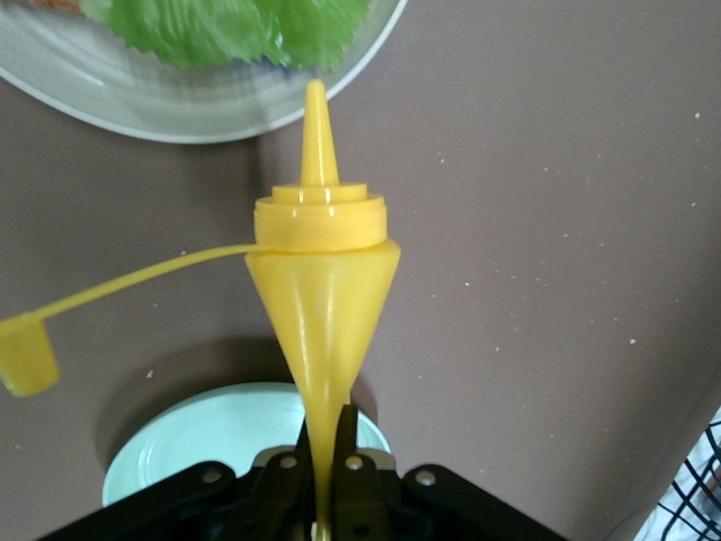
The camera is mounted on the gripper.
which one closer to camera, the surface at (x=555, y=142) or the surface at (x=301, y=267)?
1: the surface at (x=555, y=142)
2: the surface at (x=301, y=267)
2: the surface at (x=301, y=267)
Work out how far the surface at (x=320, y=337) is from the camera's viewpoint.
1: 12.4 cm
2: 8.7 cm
1: 12.4 cm
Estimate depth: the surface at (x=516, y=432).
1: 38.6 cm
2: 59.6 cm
1: 38.6 cm
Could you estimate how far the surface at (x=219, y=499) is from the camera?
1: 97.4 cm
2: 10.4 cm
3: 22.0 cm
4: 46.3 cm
2: 10.4 cm
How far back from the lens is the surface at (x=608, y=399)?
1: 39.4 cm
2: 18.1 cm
1: 39.4 cm
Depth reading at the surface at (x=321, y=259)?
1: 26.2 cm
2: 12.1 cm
2: 12.1 cm
